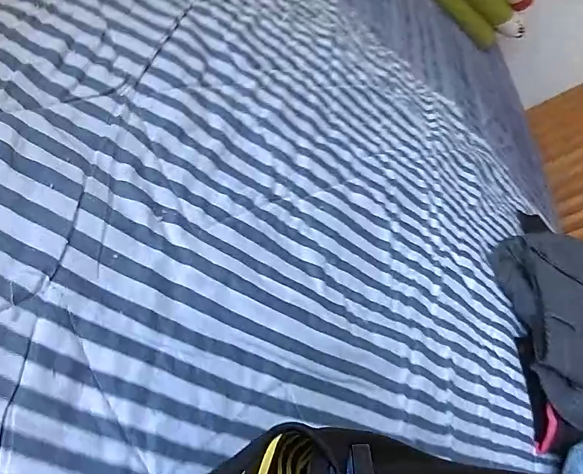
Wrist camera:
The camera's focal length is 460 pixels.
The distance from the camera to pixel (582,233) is 45.6 in.
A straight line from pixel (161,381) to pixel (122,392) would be 1.0 in long.
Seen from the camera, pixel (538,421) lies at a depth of 20.1 in.
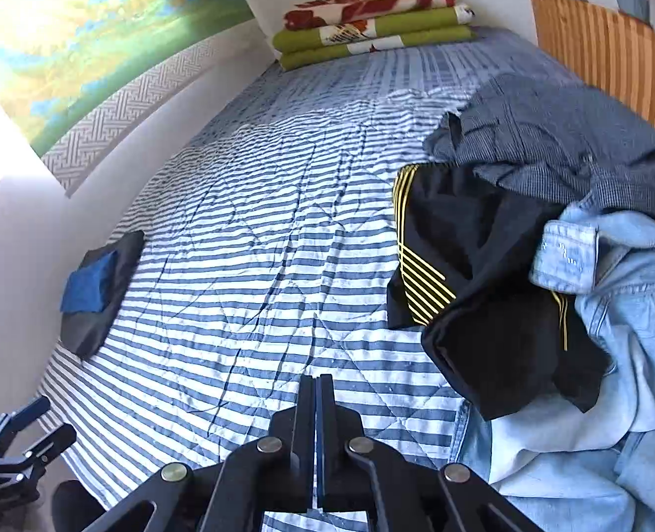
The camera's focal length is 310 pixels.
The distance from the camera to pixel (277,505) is 2.2 in.
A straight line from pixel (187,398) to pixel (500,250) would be 14.5 in long.
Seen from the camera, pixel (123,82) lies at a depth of 27.3 in.
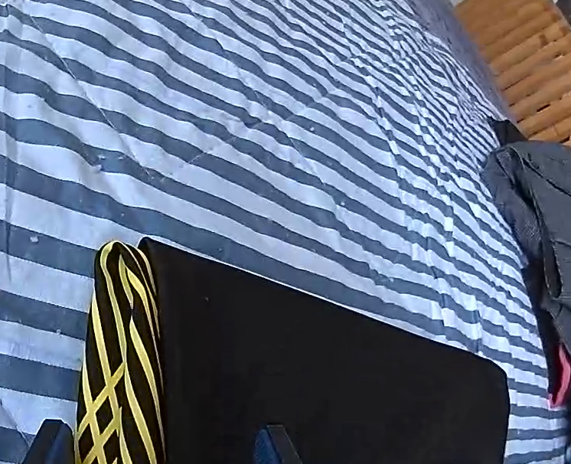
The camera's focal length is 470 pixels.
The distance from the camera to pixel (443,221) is 14.9 in.
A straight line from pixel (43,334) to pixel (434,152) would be 15.0 in long.
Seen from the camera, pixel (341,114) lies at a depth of 12.7 in.
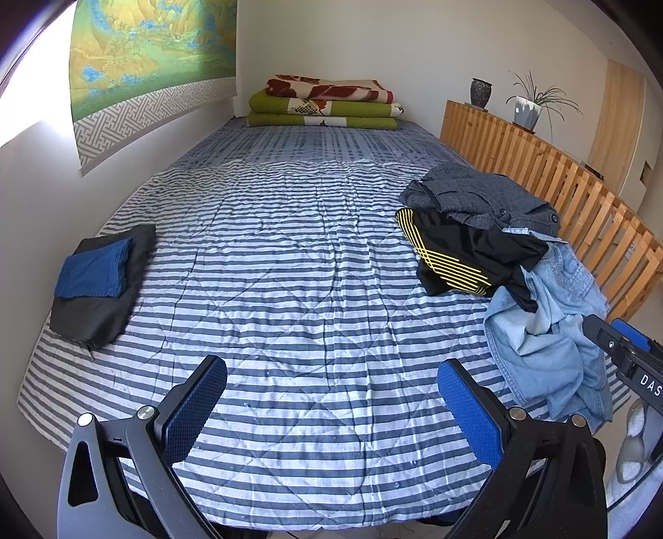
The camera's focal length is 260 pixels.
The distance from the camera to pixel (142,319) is 14.6 in.
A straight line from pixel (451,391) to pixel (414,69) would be 80.0 in long.
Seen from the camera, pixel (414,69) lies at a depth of 51.1 in.
